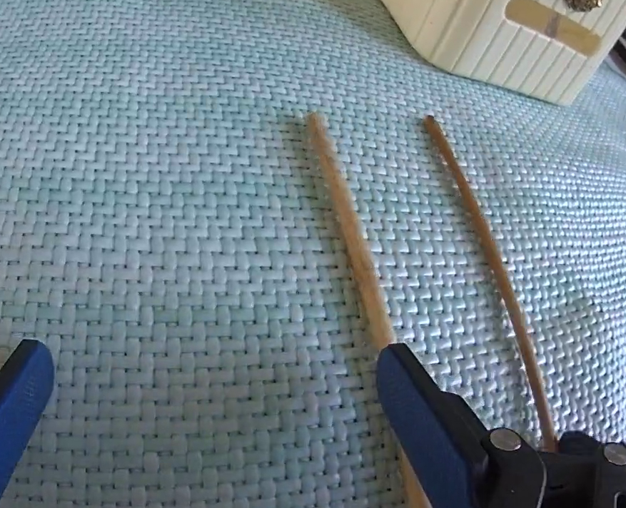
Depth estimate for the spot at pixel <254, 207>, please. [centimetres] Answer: 15.4 centimeters.
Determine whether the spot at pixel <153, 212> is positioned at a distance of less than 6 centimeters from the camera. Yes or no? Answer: No.
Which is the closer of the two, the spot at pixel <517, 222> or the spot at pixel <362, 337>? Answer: The spot at pixel <362, 337>.
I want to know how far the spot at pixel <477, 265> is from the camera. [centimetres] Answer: 17.5 centimeters.
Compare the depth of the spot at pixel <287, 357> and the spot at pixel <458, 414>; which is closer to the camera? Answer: The spot at pixel <458, 414>.
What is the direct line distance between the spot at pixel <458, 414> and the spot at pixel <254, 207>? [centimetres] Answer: 9.8 centimeters.
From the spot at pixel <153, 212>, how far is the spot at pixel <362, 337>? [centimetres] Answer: 8.1 centimeters.
